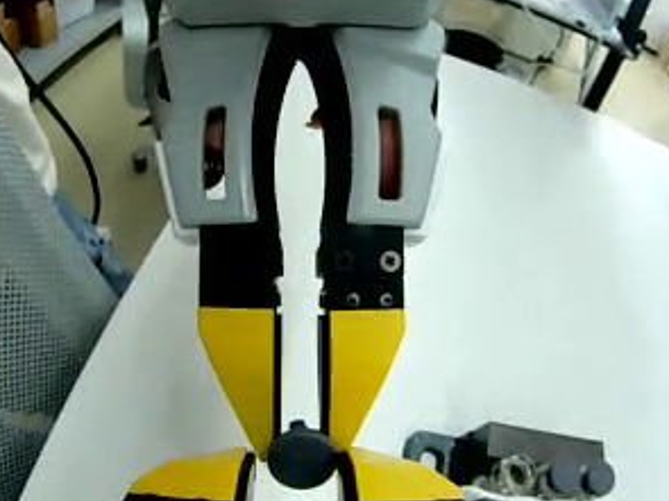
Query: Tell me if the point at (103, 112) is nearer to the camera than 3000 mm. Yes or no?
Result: Yes.
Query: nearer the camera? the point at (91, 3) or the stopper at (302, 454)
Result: stopper at (302, 454)
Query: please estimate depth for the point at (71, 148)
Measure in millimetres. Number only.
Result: 1367
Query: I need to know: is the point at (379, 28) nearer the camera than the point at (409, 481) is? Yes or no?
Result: No.
